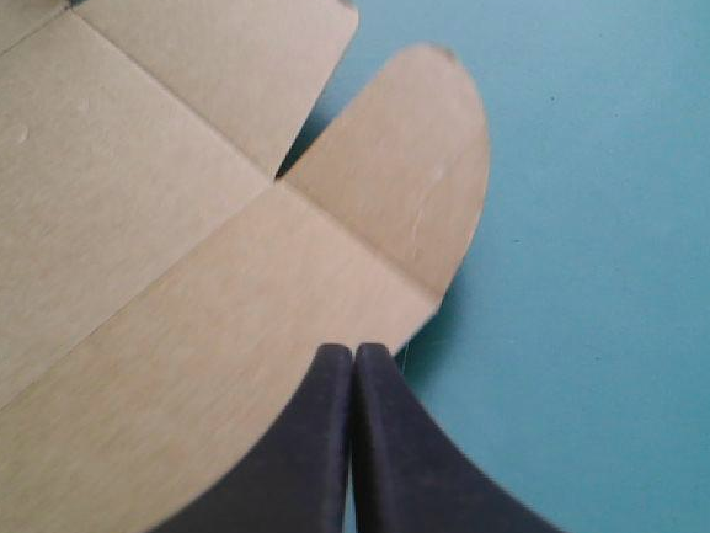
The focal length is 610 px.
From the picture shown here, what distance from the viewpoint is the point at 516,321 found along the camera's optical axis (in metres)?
0.266

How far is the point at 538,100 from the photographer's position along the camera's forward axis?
33.8 cm

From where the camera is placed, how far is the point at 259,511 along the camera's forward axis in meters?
0.067

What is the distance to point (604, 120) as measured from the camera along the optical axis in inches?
12.90

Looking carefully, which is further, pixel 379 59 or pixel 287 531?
pixel 379 59

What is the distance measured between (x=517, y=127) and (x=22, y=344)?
0.260 m

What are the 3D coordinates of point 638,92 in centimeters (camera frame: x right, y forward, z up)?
(15.7, 33.7, 9.6)

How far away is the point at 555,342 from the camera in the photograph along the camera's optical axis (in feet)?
0.853

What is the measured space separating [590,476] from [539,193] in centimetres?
13.4

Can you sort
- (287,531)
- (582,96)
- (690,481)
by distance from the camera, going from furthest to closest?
(582,96) > (690,481) > (287,531)

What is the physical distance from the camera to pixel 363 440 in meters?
0.094

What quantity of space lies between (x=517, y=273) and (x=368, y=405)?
0.650 feet

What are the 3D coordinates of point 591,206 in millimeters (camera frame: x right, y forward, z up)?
(115, 297, 29)

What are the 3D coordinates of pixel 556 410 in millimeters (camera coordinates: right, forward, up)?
(79, 245, -56)

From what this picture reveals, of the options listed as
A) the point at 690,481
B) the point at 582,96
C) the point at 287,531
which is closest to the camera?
the point at 287,531

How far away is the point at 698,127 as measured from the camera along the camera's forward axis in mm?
322

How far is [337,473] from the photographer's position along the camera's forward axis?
0.254 feet

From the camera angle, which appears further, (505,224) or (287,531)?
(505,224)

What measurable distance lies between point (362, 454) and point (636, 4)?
1.267 ft

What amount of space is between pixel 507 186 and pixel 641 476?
142 millimetres

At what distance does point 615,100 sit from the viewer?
1.100ft

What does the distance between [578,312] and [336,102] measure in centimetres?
17.5

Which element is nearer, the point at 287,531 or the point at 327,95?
the point at 287,531
